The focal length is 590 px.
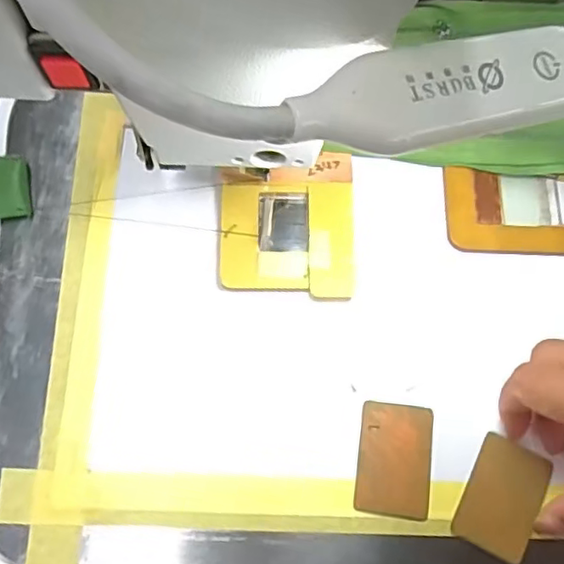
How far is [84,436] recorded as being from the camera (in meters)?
0.285

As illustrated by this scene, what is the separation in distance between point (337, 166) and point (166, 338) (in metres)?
0.132

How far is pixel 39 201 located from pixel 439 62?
234 mm

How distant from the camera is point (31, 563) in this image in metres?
0.267

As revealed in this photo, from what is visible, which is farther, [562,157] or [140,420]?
[562,157]

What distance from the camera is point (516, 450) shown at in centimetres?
28.8

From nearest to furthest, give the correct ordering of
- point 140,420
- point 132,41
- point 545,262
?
point 132,41, point 140,420, point 545,262

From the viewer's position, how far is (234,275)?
0.307 m

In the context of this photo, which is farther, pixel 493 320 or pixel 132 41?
pixel 493 320

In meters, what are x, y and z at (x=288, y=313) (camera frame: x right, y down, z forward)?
(0.003, 0.016, 0.306)

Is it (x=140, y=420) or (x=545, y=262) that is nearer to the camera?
(x=140, y=420)

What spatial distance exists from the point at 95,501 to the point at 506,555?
0.194 meters

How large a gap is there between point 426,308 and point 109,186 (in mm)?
185

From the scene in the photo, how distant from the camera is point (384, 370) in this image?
0.302 meters

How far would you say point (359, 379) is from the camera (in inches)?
11.75

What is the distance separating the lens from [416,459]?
285mm

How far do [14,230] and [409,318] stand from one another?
0.215m

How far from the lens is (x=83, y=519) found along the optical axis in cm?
27.5

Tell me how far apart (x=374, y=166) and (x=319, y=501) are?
0.589 ft

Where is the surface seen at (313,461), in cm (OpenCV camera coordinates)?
(1.5, 8.8, 28.9)

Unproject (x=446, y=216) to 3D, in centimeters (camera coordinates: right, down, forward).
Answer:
(9.1, -3.6, 32.4)

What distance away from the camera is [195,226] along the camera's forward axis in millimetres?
319

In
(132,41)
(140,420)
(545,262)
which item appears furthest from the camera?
(545,262)
